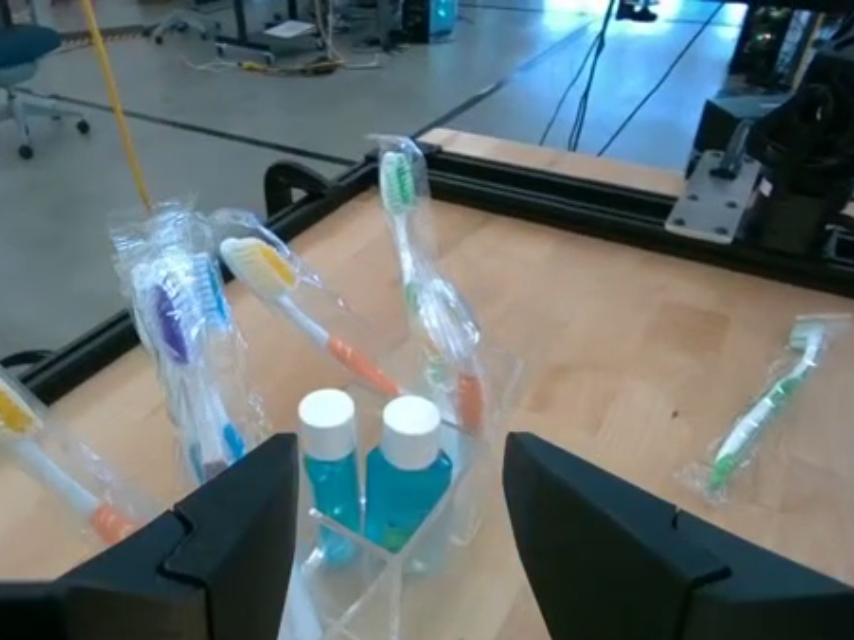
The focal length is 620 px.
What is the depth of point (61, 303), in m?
2.02
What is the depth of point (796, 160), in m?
0.42
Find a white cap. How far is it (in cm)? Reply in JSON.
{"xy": [326, 406], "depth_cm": 24.3}
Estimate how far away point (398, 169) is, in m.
0.29
